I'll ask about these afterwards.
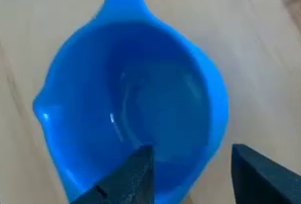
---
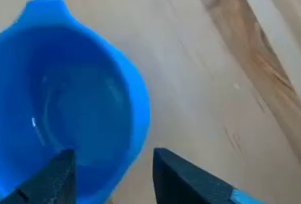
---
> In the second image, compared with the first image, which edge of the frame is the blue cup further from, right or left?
Right.
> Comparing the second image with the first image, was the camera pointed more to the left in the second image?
No.
